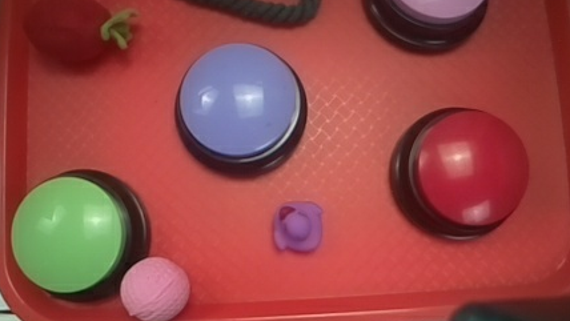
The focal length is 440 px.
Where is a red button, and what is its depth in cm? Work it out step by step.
Location: (462, 168)
Endpoints: (425, 127), (511, 212)
Size in pixels = sqrt((511 - 425)**2 + (212 - 127)**2) = 121 px
Physical size ~ 7.4 cm
Distance = focal length * physical size / size in pixels = 440 * 7.4 / 121 = 26.9 cm
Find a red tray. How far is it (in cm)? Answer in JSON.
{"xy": [306, 312], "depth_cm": 27.6}
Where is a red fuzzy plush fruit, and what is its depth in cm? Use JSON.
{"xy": [71, 27], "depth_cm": 26.4}
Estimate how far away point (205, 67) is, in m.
0.268
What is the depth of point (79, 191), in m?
0.255
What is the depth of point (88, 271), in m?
0.251
